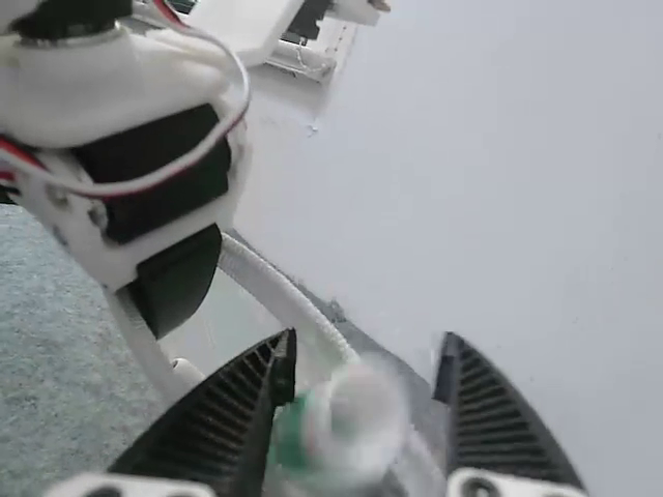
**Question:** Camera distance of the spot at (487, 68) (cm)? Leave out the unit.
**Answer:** 44.0

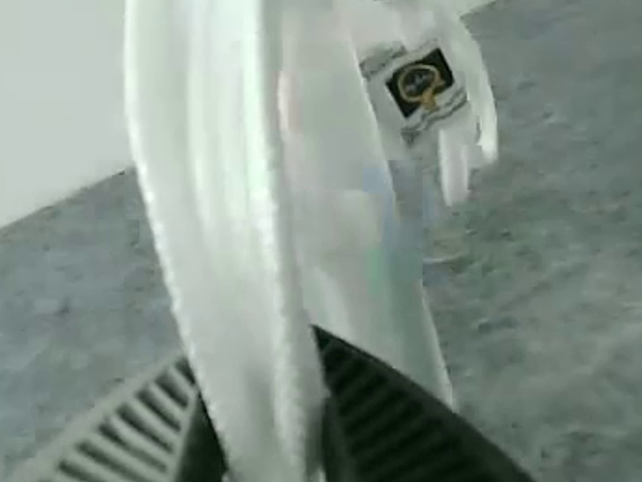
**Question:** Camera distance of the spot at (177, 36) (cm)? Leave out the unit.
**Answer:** 11.9

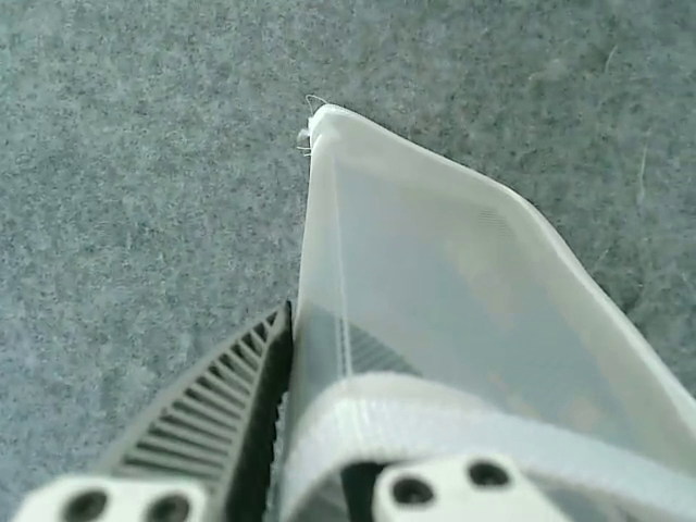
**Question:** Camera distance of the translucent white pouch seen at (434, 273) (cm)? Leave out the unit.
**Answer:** 24.2

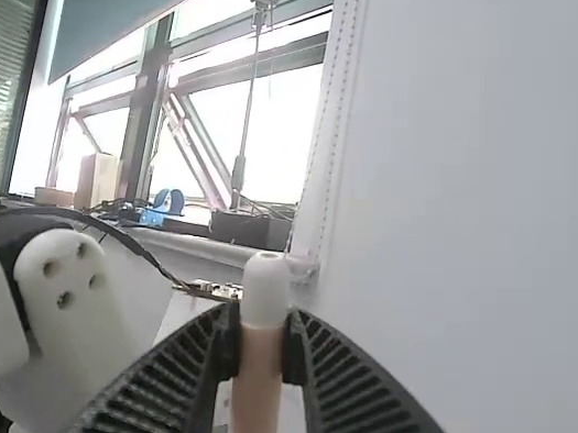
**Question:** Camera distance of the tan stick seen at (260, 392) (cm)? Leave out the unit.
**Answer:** 12.7

